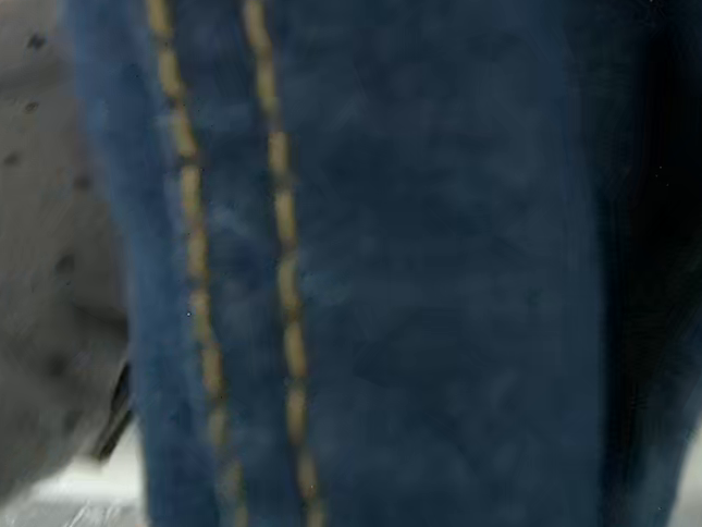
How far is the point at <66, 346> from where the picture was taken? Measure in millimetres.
The depth is 173 millimetres.
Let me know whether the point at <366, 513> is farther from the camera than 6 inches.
nope
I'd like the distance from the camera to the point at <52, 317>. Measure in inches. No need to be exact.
7 inches or so.
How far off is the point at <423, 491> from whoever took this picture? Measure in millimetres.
The camera is 60 millimetres from the point at <423, 491>.
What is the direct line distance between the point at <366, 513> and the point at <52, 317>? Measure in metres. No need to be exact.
About 0.13 metres apart.
